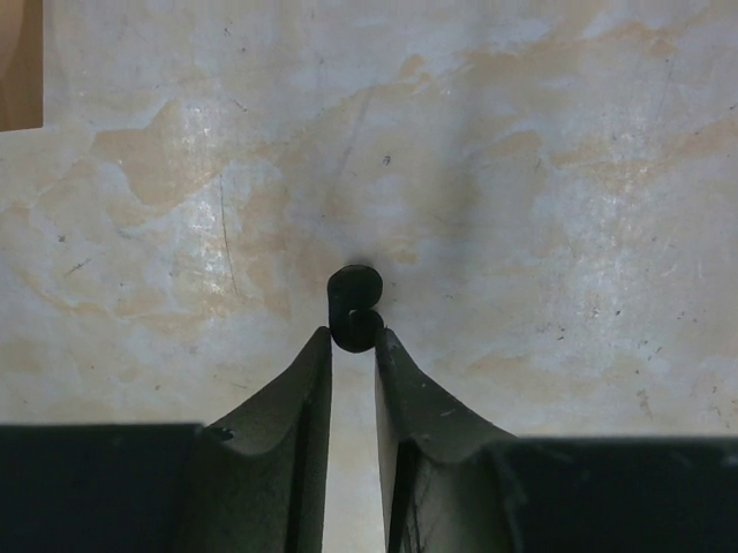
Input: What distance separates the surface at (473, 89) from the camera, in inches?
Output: Around 5.4 in.
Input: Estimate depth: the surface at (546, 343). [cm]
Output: Around 16.0 cm.
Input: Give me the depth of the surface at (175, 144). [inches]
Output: Around 5.8 in.
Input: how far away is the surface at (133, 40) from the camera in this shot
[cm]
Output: Around 13.9 cm.
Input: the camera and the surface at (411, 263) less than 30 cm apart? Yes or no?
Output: Yes.
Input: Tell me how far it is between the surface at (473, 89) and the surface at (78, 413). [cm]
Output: Around 18.1 cm.
